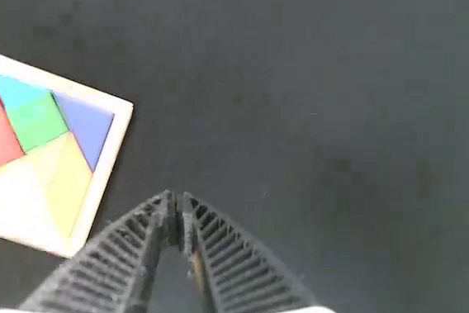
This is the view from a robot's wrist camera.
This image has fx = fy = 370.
For someone behind the camera facing the same way, is the yellow triangle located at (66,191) on their left-hand side?
yes

If the hand sits mid-frame, which side of it, left or right, has less room to spare because of the yellow triangle?
left

